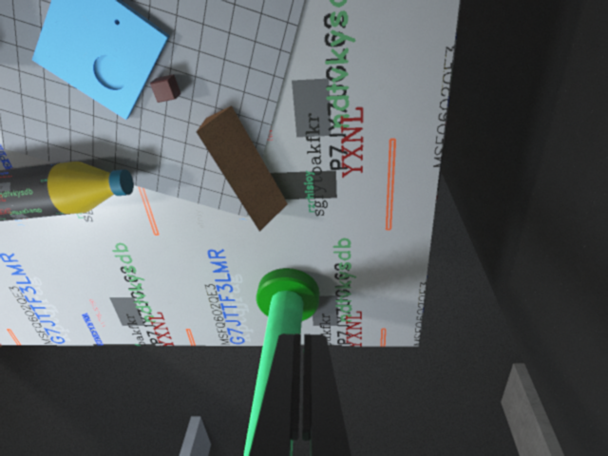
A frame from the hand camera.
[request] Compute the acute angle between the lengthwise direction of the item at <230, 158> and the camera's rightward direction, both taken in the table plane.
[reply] roughly 65 deg
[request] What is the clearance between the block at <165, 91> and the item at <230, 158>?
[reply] roughly 4 cm
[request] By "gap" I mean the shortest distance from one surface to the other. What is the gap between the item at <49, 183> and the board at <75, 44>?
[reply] roughly 6 cm
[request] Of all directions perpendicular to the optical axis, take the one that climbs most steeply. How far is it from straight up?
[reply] roughly 55 deg
